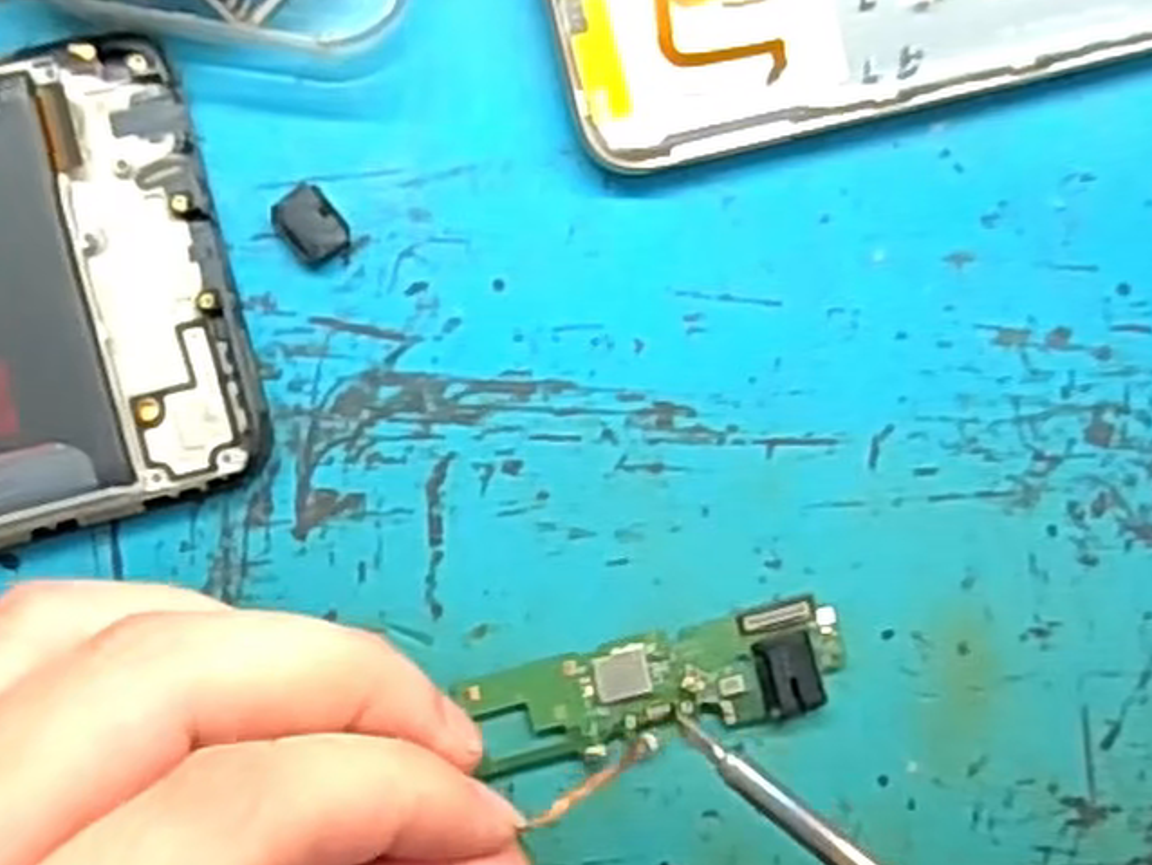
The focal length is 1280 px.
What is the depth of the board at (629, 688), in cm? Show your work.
Edges: (483, 735), (843, 648)
Real span ≈ 6.1 cm
Apparent span = √((843 − 483)² + (735 − 648)²) = 370 px
Distance = focal length × real span ÷ apparent span = 1280 × 6.1 ÷ 370 = 21.1 cm
